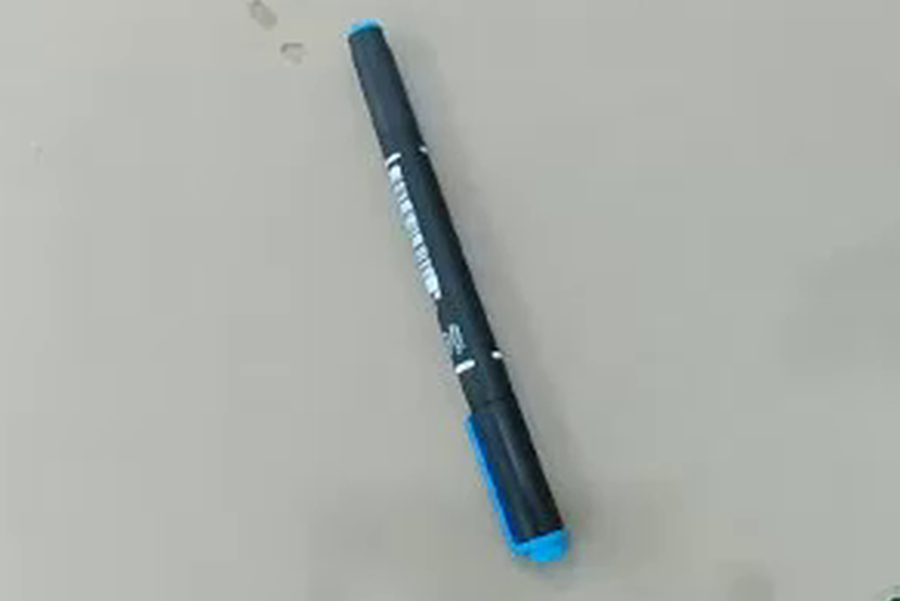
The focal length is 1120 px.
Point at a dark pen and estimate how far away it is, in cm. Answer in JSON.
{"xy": [497, 429], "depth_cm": 24.3}
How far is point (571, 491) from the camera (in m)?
0.25
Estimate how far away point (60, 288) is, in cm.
27.1
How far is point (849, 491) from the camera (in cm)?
23.8
